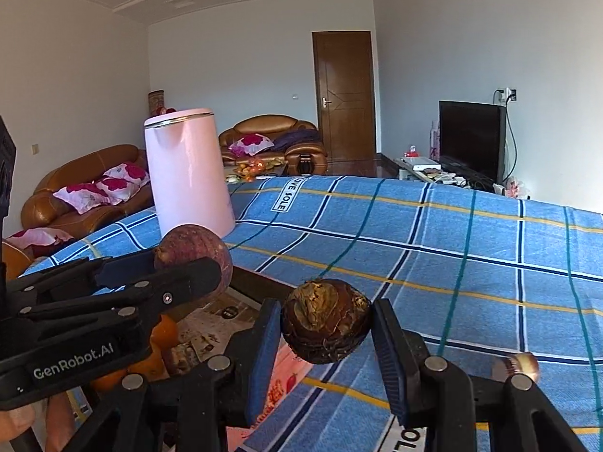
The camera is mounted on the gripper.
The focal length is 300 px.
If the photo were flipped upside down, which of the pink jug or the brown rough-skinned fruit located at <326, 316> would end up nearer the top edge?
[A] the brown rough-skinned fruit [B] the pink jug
A
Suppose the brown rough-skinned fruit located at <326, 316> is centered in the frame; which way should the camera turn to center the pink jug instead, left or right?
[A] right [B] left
B
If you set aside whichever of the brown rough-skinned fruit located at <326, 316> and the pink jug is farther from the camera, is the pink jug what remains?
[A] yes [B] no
B
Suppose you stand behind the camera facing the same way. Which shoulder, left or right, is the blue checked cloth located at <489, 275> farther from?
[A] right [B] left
B
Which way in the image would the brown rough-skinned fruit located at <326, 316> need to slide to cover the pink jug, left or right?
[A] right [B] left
B
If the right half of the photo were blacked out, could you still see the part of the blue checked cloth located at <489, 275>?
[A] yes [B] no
B
